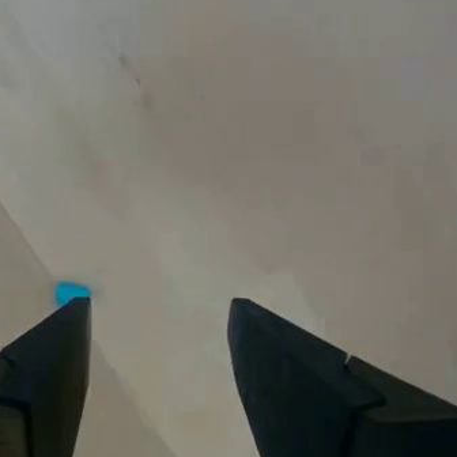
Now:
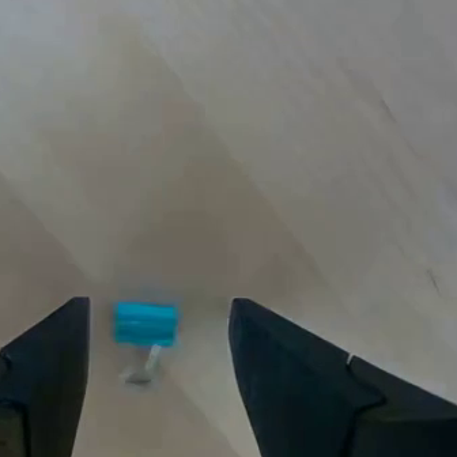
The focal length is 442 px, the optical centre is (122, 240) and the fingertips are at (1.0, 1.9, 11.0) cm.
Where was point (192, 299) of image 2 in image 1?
[106, 287]
